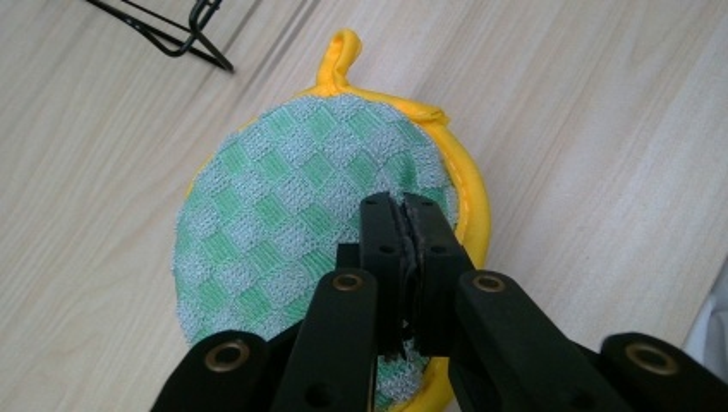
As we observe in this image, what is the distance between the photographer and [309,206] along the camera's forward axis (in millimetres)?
125

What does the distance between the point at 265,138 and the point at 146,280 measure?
0.123m

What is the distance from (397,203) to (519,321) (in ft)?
0.215

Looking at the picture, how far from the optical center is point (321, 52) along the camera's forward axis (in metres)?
0.213

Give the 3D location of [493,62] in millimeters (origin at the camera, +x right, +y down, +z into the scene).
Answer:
(66, -73, 189)

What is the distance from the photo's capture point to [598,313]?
0.506ft

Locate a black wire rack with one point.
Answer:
(174, 52)

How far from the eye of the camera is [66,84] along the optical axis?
0.249 meters

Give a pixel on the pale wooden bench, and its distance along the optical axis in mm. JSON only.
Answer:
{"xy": [601, 129], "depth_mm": 171}

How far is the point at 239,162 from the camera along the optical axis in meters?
0.138

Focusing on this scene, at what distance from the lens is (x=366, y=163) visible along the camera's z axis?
12.7 cm

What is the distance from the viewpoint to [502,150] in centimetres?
17.8

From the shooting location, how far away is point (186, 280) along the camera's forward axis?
0.423 ft

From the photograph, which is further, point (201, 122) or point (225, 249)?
point (201, 122)

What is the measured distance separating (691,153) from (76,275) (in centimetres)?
31.8

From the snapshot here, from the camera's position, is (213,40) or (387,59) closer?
(387,59)

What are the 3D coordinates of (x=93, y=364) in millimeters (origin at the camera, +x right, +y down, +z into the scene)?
(-144, 84, 197)

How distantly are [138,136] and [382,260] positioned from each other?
8.26 inches

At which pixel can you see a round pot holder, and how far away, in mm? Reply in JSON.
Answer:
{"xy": [292, 213], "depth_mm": 125}

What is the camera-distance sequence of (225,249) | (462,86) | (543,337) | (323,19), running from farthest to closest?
(323,19) → (462,86) → (225,249) → (543,337)
